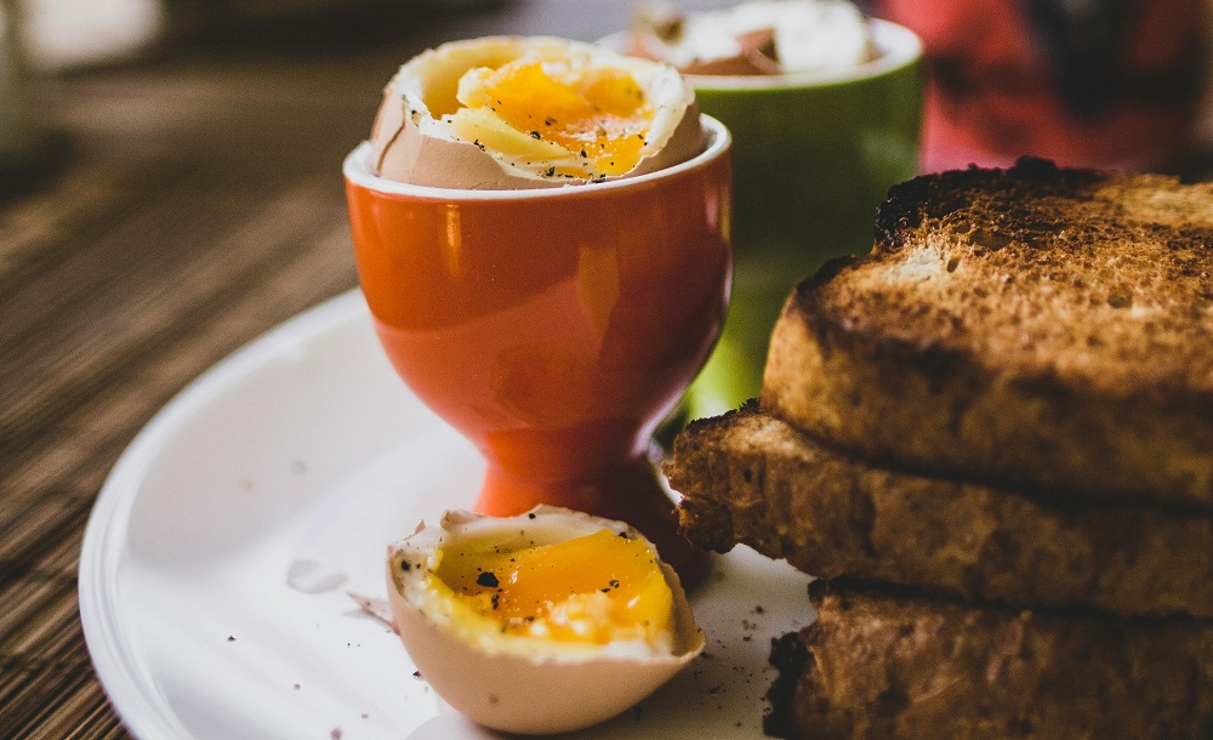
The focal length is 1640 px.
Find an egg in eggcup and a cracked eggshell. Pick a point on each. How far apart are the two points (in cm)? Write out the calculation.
Egg in eggcup: at (548, 267), depth ~ 20.9 cm
Cracked eggshell: at (477, 168), depth ~ 20.8 cm
Offset in the image plane ~ 1.5 cm
Depth offset = 20.9 - 20.8 = 0.1 cm
Straight-line distance = sqrt(offset in the image plane**2 + depth offset**2) = sqrt(1.5**2 + 0.1**2) = 1.5 cm
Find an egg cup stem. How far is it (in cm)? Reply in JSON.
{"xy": [608, 501], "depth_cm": 23.4}
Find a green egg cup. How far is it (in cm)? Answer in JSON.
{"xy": [803, 188], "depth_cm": 25.3}
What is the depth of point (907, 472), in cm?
18.9
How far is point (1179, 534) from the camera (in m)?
0.181
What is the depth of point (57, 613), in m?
0.229
